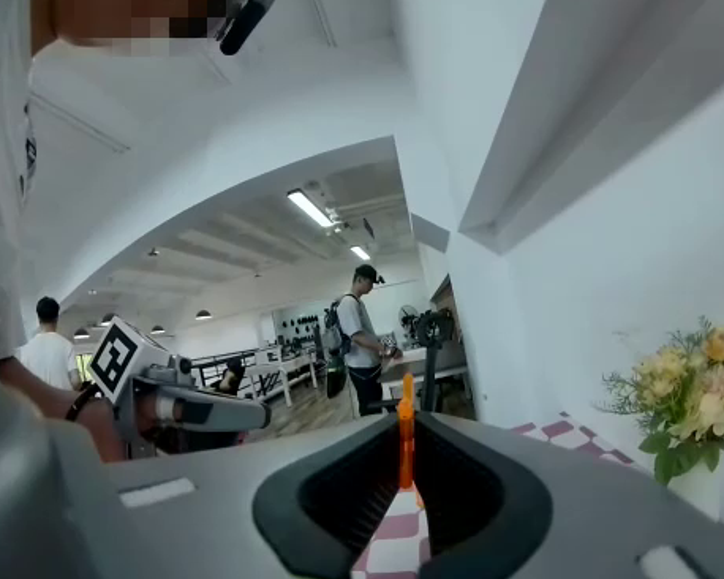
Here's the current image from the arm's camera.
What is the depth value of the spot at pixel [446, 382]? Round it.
Around 10 ft.

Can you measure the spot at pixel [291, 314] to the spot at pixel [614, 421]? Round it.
Around 17 ft.

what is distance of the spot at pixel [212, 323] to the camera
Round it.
Around 17 ft.

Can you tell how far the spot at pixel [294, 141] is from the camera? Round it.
Around 4 ft.

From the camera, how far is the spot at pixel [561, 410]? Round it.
Around 2 ft.

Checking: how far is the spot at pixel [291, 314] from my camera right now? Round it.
Around 16 ft.

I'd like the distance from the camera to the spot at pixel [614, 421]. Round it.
Around 1 ft.

